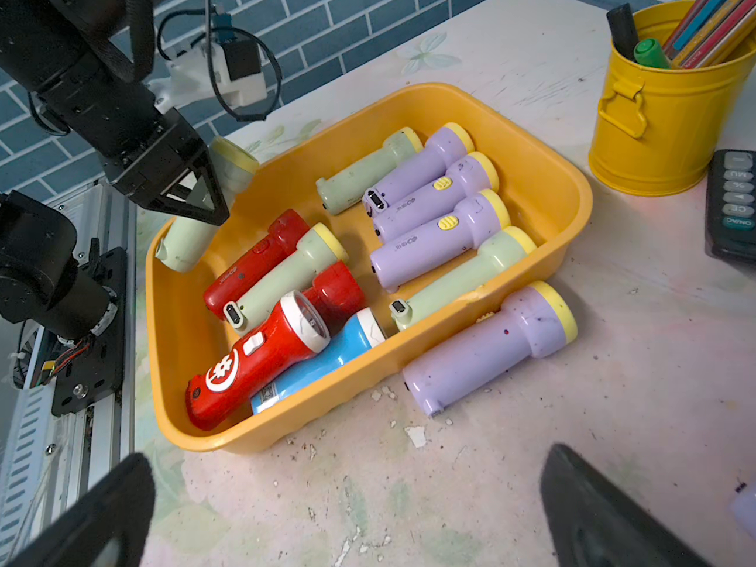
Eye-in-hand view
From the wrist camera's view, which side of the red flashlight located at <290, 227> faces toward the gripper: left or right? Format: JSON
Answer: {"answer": "right"}
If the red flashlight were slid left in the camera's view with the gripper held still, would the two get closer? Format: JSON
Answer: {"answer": "no"}
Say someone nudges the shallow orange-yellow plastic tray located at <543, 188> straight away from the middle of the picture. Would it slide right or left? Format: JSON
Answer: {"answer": "right"}
